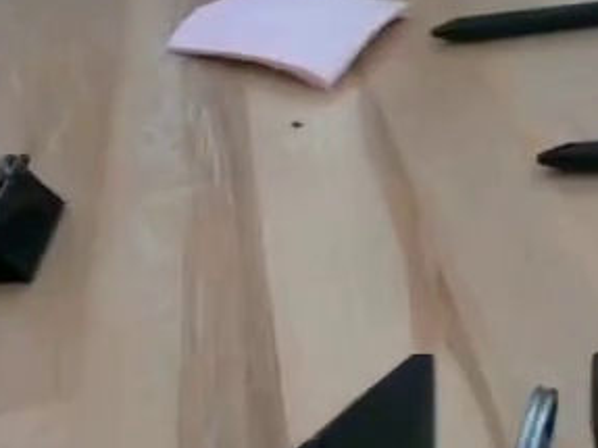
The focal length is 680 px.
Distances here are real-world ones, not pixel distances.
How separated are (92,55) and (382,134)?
0.416 feet

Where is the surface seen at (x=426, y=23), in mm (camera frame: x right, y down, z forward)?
(57, -88, 299)

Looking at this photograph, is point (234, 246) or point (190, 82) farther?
point (190, 82)

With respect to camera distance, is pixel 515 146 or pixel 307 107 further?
pixel 307 107

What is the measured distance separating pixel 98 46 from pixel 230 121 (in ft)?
0.269

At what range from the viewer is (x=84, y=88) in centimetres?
27.3

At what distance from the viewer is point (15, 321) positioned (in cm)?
18.6

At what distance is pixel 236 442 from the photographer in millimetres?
151

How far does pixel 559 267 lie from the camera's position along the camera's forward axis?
0.590 ft

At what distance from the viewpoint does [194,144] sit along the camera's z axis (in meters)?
0.240

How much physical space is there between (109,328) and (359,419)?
11.6 centimetres

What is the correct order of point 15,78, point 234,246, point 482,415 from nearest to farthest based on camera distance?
point 482,415
point 234,246
point 15,78

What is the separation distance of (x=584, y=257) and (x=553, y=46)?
0.426ft

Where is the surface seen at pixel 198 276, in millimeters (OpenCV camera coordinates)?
(-26, 14, 193)

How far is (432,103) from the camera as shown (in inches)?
9.84

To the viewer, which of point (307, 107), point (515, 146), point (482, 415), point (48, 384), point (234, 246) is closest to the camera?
point (482, 415)

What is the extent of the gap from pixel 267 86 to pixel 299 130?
0.033 metres

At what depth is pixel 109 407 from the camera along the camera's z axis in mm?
163

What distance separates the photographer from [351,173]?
0.221 metres

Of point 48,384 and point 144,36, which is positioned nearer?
point 48,384

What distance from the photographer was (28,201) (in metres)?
0.206

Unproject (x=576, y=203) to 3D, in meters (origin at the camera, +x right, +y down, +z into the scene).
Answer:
(0.086, -0.007, 0.200)
